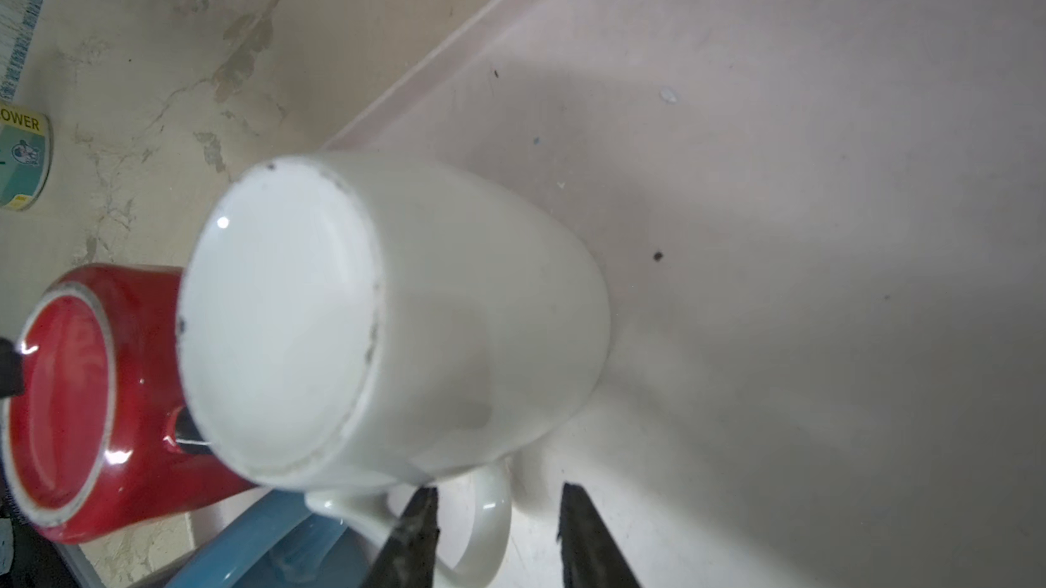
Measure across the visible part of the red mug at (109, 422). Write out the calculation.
True span ≈ 7.7 cm
Edges: (62, 277), (142, 520)
Span in the image = √((142 - 62)² + (520 - 277)²) = 256 px
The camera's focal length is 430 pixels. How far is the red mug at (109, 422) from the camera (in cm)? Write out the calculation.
Depth = focal length · true span / span in the image = 430 · 7.7 / 256 = 12.9 cm
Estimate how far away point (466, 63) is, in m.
0.185
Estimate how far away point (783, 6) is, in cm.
13.7
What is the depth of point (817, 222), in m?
0.127
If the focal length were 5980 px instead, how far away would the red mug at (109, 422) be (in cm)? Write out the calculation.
Depth = focal length · true span / span in the image = 5980 · 7.7 / 256 = 179.9 cm
